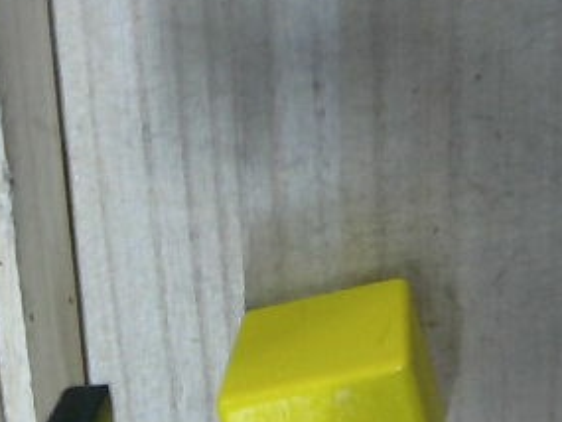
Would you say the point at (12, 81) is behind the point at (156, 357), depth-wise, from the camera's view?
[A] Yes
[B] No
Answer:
B
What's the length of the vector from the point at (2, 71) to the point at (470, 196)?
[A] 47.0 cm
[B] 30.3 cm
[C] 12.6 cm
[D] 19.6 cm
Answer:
C
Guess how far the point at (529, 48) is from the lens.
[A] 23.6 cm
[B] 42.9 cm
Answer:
A
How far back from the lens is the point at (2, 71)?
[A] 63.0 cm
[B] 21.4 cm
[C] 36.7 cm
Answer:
B
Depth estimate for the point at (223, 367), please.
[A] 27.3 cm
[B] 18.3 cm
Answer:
A
